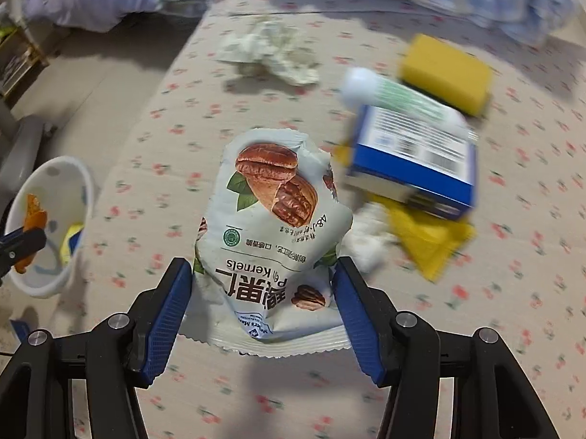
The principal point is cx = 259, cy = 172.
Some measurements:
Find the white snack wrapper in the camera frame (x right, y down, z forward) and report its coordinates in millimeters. 4, 13, 105
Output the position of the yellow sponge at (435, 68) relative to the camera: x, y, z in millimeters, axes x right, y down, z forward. 154, -108, 218
